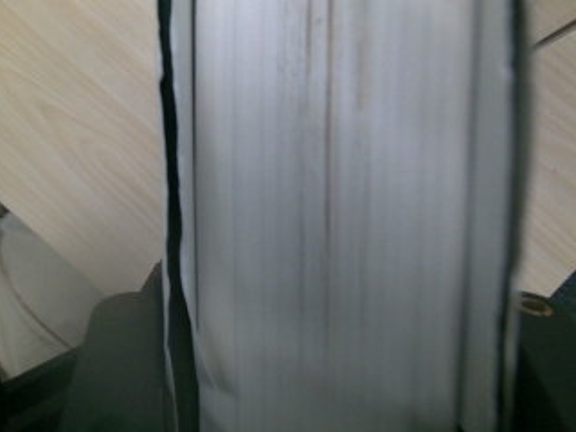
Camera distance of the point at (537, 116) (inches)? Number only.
9.8
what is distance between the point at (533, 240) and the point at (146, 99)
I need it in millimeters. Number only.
265
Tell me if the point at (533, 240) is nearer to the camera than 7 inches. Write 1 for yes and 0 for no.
0
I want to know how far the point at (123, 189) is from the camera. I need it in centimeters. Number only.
25.9
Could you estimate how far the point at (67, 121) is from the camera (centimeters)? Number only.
25.7
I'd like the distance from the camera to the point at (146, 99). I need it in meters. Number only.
0.255
